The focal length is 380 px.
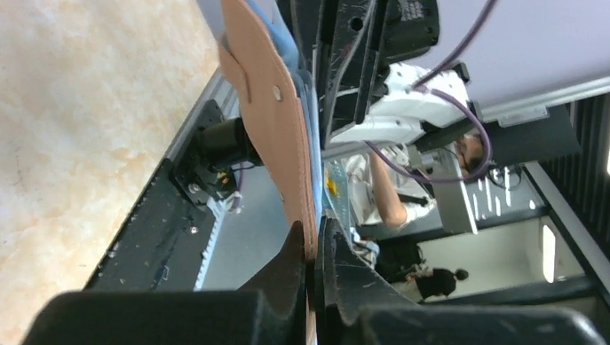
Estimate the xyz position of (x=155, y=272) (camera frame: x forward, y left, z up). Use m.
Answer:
(0.392, 0.151, -0.102)

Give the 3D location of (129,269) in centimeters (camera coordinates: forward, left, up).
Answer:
(36.1, 16.4, -9.0)

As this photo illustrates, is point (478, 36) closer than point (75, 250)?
No

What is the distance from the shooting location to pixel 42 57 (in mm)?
330

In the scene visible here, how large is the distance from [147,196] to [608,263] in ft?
15.463

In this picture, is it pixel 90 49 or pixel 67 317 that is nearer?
pixel 67 317

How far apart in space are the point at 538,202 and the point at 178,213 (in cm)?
563.8

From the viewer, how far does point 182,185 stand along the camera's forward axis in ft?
1.526

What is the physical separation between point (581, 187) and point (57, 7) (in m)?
4.869

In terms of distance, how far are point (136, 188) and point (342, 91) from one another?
26.2 cm

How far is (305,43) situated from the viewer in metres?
0.214

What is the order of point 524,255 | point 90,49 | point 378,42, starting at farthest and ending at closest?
point 524,255 > point 90,49 > point 378,42

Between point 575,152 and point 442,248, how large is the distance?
174.60 inches

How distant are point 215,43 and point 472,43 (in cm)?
49.1

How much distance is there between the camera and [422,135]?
1.852ft

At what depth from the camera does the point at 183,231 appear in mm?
450

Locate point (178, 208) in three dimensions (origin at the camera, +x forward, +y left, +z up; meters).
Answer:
(0.457, 0.149, -0.043)

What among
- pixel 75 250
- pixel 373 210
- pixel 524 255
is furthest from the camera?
pixel 524 255

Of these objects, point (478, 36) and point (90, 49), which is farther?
point (478, 36)

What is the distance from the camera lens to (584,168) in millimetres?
3865

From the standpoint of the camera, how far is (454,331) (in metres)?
0.032

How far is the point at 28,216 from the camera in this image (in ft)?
0.930

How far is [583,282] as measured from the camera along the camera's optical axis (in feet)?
13.452
